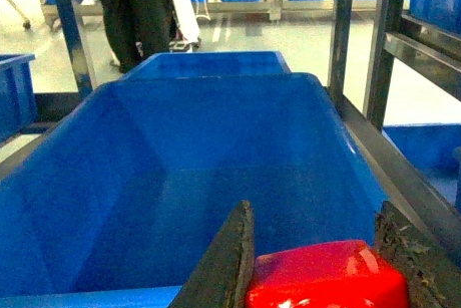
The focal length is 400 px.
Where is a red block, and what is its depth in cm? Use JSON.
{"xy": [329, 299], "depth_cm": 7.2}
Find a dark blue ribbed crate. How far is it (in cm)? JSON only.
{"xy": [149, 203], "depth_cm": 60.7}
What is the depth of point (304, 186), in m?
0.637
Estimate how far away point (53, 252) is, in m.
0.411
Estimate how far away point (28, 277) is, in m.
0.365
